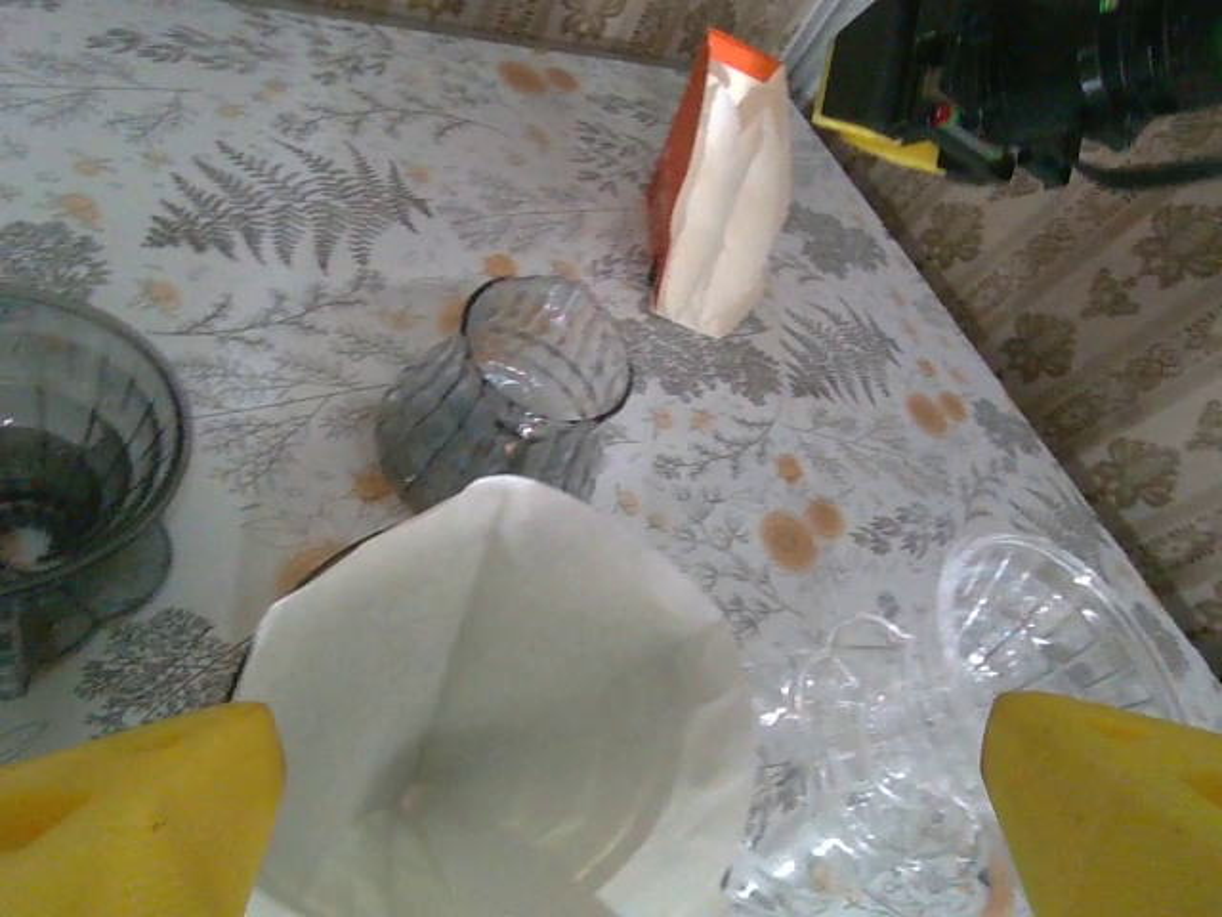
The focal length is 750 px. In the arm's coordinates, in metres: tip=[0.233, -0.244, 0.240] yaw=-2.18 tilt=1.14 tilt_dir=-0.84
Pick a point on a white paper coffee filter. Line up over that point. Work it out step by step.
White paper coffee filter: at (506, 696)
Spot straight below the gripper: (415, 857)
Gap right in the picture ≈ 0.013 m
Gap up in the picture ≈ 0.034 m
Picture right, in the arm's axes = (cos(yaw), sin(yaw)) = (cos(-2.18), sin(-2.18)) = (-0.572, -0.820)
Picture up, in the arm's axes = (-sin(yaw), cos(yaw)) = (0.820, -0.572)
Move = gap right × picture right + gap up × picture up = 0.013 × (-0.572, -0.820) + 0.034 × (0.820, -0.572) = (0.020, -0.030) m
Goal = tip + move = (0.233, -0.244) + (0.020, -0.030) = (0.253, -0.274) m
Distance to move = √(0.020² + (-0.030)²) = 0.036 m
Lined up before moving (within 0.02 m)? 0.036 ≥ 0.02, so no
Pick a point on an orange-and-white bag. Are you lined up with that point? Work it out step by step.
Orange-and-white bag: at (718, 190)
Spot straight below the gripper: (415, 857)
Gap right in the picture ≈ 0.130 m
Gap up in the picture ≈ 0.373 m
Picture right, in the arm's axes = (cos(yaw), sin(yaw)) = (cos(-2.18), sin(-2.18)) = (-0.572, -0.820)
Picture up, in the arm's axes = (-sin(yaw), cos(yaw)) = (0.820, -0.572)
Move = gap right × picture right + gap up × picture up = 0.130 × (-0.572, -0.820) + 0.373 × (0.820, -0.572) = (0.231, -0.320) m
Goal = tip + move = (0.233, -0.244) + (0.231, -0.320) = (0.464, -0.564) m
Distance to move = √(0.231² + (-0.320)²) = 0.395 m
Lined up (within 0.02 m)? 0.395 ≥ 0.02, so no
